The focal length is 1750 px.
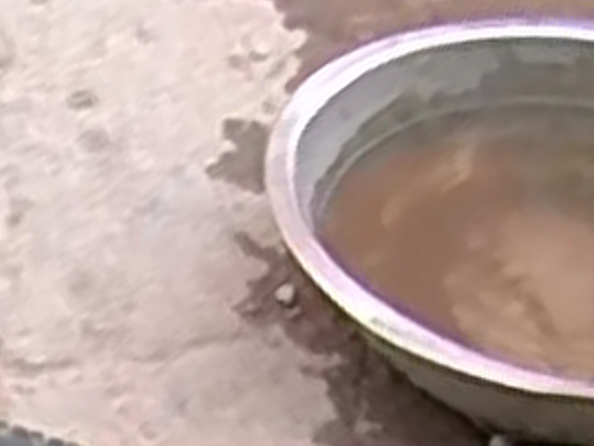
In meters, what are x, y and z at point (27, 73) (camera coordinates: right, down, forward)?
(-0.199, -0.110, 1.296)

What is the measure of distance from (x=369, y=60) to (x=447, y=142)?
0.275 ft

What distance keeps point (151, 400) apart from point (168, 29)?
394 millimetres

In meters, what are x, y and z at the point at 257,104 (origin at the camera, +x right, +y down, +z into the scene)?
(-0.029, -0.085, 1.266)

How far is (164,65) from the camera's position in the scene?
4.248 feet

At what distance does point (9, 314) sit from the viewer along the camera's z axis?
3.581ft

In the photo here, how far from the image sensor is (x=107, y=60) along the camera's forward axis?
129.2cm

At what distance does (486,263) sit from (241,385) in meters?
0.173

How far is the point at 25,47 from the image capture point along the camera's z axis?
133.1cm

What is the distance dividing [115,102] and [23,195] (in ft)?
0.348

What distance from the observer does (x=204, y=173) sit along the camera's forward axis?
1.213 meters

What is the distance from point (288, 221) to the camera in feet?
3.312

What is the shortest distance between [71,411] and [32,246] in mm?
148

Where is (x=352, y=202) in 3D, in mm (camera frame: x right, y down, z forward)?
(35, -13, 1123)

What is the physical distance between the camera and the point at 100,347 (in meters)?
1.072

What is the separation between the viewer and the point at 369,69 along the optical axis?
1111 millimetres

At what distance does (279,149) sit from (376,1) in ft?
1.181

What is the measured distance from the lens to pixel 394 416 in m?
1.033
